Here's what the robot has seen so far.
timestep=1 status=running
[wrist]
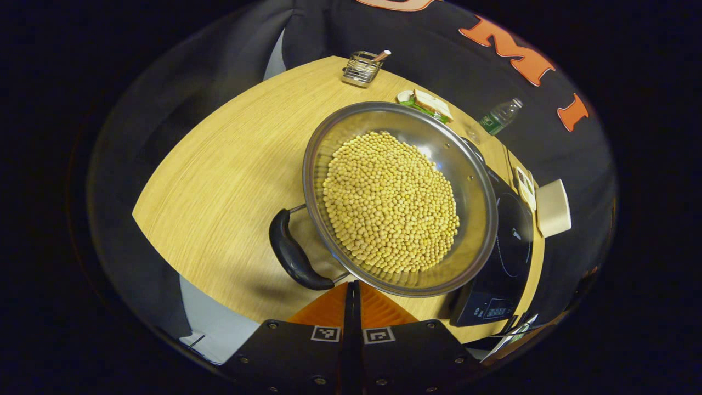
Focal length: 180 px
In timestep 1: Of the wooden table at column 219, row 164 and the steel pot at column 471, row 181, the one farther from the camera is the steel pot.
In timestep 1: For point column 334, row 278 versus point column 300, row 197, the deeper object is point column 300, row 197.
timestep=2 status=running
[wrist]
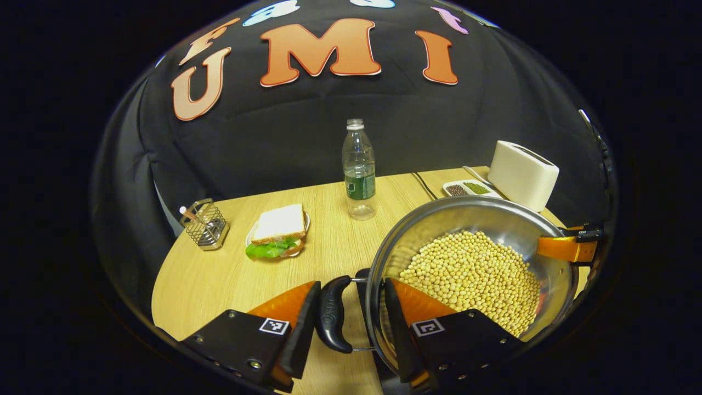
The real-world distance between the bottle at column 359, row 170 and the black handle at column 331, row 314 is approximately 20.3 centimeters.
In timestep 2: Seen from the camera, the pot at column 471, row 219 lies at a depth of 19.6 centimeters.
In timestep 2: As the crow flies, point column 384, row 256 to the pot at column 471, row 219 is 14.8 centimeters.
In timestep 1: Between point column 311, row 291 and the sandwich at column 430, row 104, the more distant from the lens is the sandwich at column 430, row 104.
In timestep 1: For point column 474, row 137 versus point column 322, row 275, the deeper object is point column 474, row 137.
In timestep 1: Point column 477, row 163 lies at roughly 21.5 centimeters from the camera.
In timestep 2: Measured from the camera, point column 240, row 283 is 18.7 centimeters away.
